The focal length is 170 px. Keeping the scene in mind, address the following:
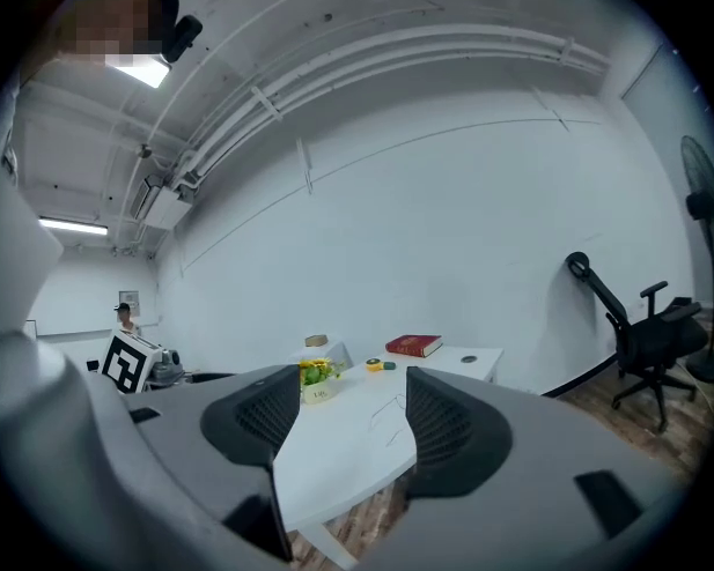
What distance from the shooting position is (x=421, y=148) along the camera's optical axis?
1110mm

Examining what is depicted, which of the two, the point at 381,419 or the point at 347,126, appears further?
the point at 347,126

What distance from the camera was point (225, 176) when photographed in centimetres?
183.6

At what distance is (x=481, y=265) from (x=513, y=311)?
375 mm

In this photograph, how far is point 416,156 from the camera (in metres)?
1.124

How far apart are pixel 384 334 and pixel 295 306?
2.512 feet

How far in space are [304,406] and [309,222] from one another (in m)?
1.298

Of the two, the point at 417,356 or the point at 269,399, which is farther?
the point at 417,356

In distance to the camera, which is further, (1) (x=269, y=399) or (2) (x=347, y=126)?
(2) (x=347, y=126)

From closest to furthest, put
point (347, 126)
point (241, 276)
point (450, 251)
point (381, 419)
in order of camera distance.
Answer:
1. point (381, 419)
2. point (450, 251)
3. point (347, 126)
4. point (241, 276)

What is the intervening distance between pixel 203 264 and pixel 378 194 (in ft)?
7.967

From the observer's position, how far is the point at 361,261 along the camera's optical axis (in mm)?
1243

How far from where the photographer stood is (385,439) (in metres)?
0.347

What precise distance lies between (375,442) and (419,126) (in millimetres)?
1944

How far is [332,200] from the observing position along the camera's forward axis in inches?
52.11

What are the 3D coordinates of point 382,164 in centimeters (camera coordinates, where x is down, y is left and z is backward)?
(-95.2, -20.5, -120.3)

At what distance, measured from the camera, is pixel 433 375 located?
0.080 m

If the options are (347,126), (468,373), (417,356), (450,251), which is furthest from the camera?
(347,126)

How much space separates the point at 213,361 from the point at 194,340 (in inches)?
22.49

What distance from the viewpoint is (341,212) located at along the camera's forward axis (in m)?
1.297

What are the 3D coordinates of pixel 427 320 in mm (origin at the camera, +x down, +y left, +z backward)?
(234, -465, -1098)

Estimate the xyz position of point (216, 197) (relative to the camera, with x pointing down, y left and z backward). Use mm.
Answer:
(-1233, 1950, -1871)

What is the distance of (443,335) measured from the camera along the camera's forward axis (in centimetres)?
106.2
